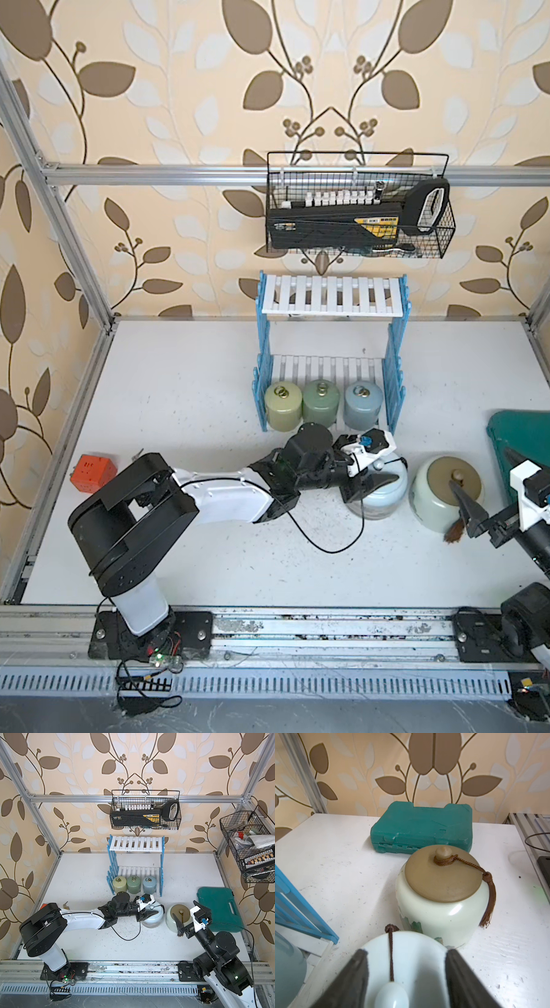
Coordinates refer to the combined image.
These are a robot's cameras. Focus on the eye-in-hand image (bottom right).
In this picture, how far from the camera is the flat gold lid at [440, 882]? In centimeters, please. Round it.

around 18 centimeters

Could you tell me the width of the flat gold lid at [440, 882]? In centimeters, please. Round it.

around 6 centimeters

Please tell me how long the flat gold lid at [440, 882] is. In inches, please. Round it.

around 4 inches

